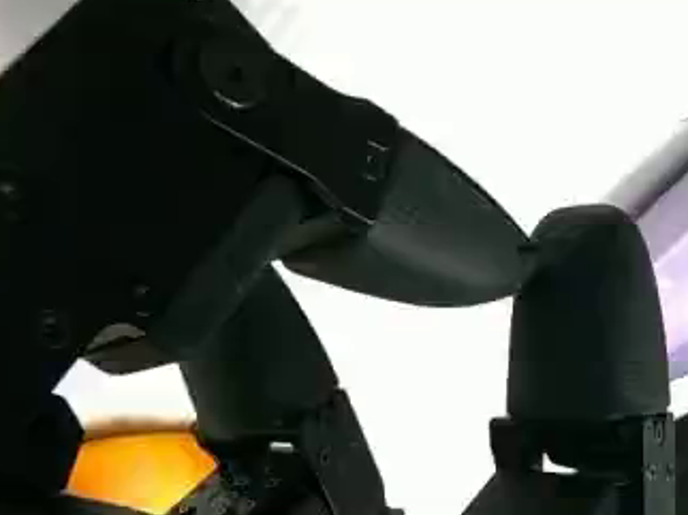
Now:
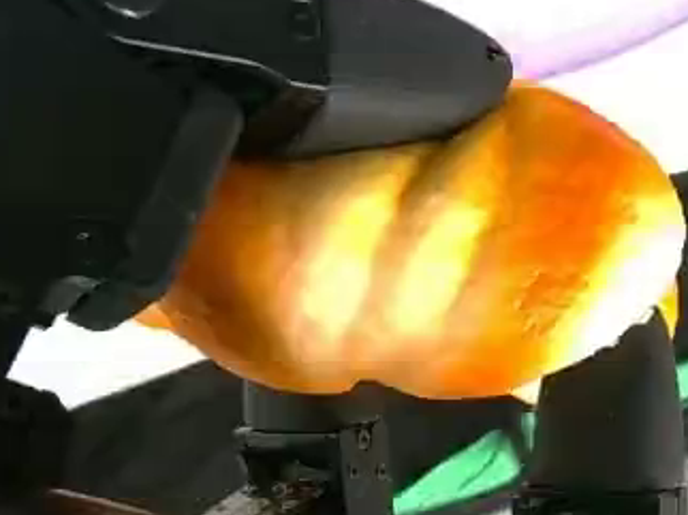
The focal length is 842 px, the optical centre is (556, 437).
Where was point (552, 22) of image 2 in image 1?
out of view
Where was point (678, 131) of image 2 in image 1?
out of view
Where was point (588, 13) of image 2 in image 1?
out of view
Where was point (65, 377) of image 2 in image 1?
out of view
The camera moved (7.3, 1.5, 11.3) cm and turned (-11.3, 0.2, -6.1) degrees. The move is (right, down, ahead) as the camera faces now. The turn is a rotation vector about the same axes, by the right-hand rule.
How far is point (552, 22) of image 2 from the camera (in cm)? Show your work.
Same point in image 1: out of view, so can't triangulate
Depth ≈ 27.7 cm
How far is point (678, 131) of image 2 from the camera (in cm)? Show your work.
Same point in image 1: out of view, so can't triangulate
Depth ≈ 46.6 cm
